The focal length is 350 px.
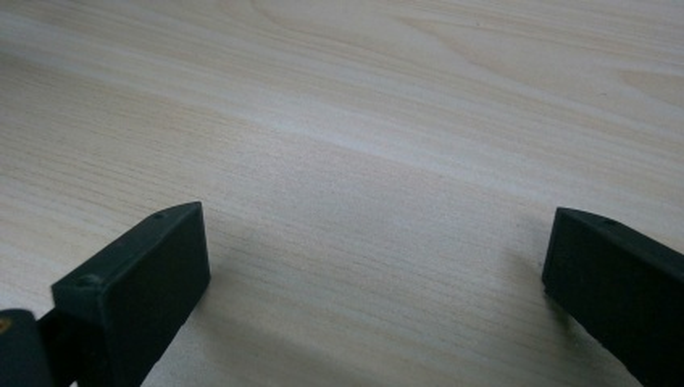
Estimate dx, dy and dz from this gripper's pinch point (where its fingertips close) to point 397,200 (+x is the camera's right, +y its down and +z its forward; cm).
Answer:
(0.3, -0.5, -3.9)

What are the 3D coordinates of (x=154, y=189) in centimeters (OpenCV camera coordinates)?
(-4.0, -0.1, 7.5)

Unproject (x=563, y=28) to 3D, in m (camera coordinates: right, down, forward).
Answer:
(0.064, -0.048, 0.100)

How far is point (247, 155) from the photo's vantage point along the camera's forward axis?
79 millimetres

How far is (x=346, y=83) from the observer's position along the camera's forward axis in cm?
9.0

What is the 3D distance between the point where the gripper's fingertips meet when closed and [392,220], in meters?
0.041

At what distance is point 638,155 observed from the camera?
0.079m

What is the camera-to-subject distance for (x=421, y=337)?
0.200 ft

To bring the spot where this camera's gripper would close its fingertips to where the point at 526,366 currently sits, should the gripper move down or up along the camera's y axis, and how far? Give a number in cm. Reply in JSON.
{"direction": "down", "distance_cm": 2.3}

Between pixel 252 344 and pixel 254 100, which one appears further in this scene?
pixel 254 100

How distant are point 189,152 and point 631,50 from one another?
11.9 cm

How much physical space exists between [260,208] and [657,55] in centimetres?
11.3

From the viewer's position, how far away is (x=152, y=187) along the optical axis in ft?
0.246

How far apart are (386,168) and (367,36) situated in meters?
0.044

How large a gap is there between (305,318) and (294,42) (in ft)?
0.239

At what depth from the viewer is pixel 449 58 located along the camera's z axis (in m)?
0.094

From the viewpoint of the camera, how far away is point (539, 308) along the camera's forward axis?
6.3cm

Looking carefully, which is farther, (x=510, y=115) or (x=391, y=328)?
(x=510, y=115)

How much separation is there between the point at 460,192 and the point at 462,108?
2.4 centimetres

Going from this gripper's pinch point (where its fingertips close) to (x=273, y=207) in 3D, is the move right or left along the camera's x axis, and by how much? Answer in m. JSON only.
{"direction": "left", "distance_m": 0.023}

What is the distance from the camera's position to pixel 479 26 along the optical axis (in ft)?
0.329

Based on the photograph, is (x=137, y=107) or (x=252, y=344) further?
(x=137, y=107)

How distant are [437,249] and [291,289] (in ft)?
0.096

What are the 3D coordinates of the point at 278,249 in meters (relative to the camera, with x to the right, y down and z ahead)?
(-0.012, 0.011, 0.069)

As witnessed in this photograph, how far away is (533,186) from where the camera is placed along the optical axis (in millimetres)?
75
